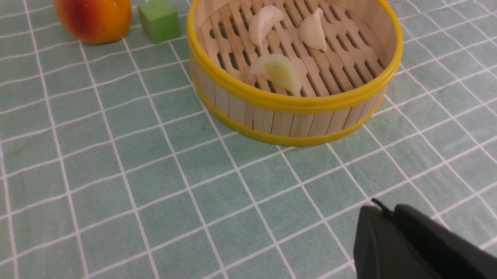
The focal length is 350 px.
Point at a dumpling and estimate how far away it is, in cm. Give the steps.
Location: (273, 66)
Opposite edges: (256, 59), (301, 80)
Size in the image = √((301 − 256)² + (80 − 59)²) = 50 px
Actual size ≈ 5.0 cm
Depth = focal length × actual size ÷ size in the image = 350 × 5.0 ÷ 50 = 35.0 cm
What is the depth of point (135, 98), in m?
0.38
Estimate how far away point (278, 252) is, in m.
0.29
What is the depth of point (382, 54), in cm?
37.6
